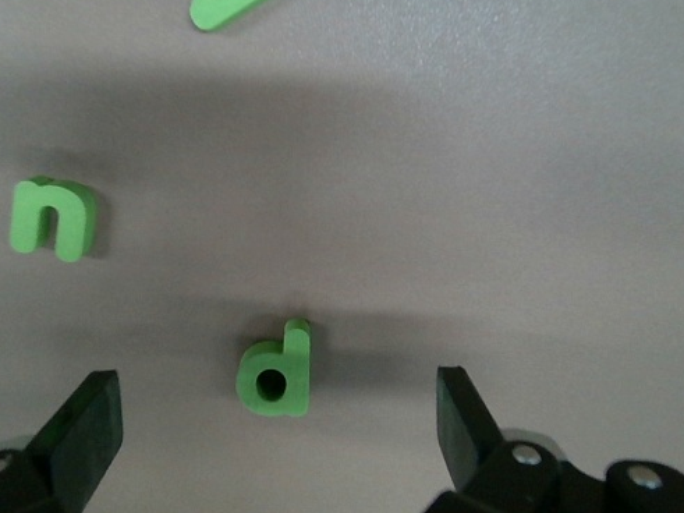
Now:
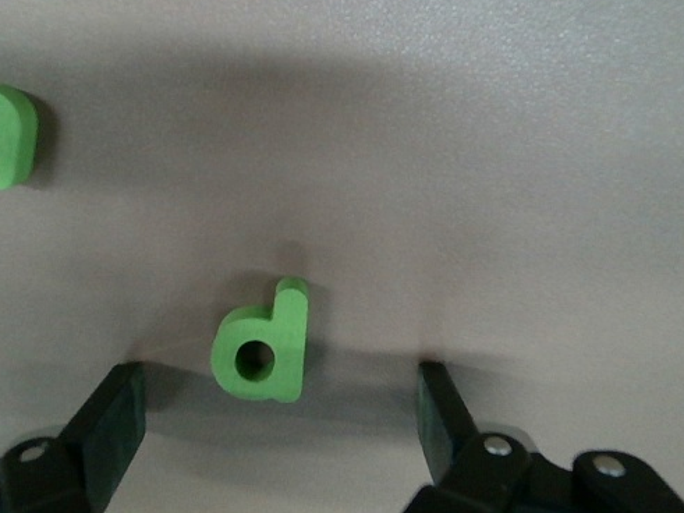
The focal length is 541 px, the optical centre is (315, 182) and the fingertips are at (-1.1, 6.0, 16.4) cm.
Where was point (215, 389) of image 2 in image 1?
[240, 411]
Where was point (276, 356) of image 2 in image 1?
[287, 381]
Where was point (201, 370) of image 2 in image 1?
[228, 395]
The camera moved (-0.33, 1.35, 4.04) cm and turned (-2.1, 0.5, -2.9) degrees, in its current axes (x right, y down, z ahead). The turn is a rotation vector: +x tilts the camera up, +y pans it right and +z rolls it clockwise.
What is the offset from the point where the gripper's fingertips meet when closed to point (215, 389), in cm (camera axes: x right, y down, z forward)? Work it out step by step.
Same point in image 1: (240, 411)
Lens distortion: small, but there's too little parallax to triangulate reliably
Depth ≈ 14.7 cm
Right of the camera = (x - centre x) · depth / focal length = (215 - 315) · 14.7 / 541 = -2.7 cm
Down from the camera = (y - centre y) · depth / focal length = (389 - 182) · 14.7 / 541 = 5.6 cm
Offset = (right, down, depth) - fingertips = (-2.7, 5.6, 14.7) - (-1.1, 6.0, 16.4) = (-1.6, -0.4, -1.7) cm
Between the fingers? yes
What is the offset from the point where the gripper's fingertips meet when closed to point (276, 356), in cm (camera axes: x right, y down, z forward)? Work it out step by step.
Same point in image 1: (287, 381)
Lens distortion: small
Corrected for the turn = (287, 381) rotated by (2.1, -0.5, 2.9) degrees = (273, 357)
Disparity in x = 273 - 276 = -3 px, too small to triangulate
Depth ≈ 13.5 cm
Right of the camera = (x - centre x) · depth / focal length = (276 - 315) · 13.5 / 541 = -1.0 cm
Down from the camera = (y - centre y) · depth / focal length = (356 - 182) · 13.5 / 541 = 4.3 cm
Offset = (right, down, depth) - fingertips = (-1.0, 4.3, 13.5) - (-1.1, 6.0, 16.4) = (0.1, -1.7, -2.9) cm
Between the fingers? no
